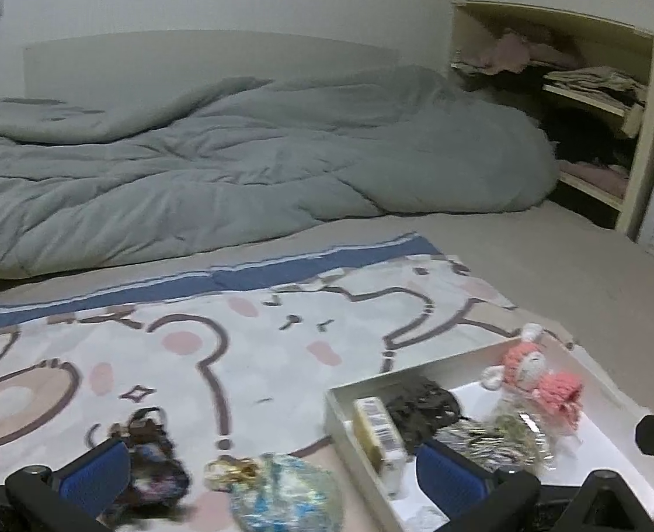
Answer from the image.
Measured from the camera, the spot at (605, 108) is 1008mm away.
By my estimate, the spot at (215, 110) is 1004mm from the camera.
Between the spot at (39, 491) and the spot at (180, 314), the more distant from the lens is the spot at (180, 314).
The distance from the camera to the spot at (358, 217) comes out to 915mm.
The spot at (309, 106) sits 1067mm from the camera.
The camera sees the spot at (59, 363) at a depth of 417mm.
The distance from the spot at (358, 217) to the spot at (605, 108) is 831mm.
